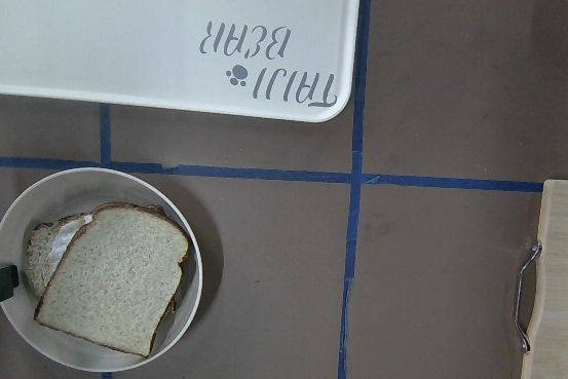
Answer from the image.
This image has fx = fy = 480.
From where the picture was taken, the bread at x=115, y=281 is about 442 millimeters away.
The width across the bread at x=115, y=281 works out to 101 millimeters.
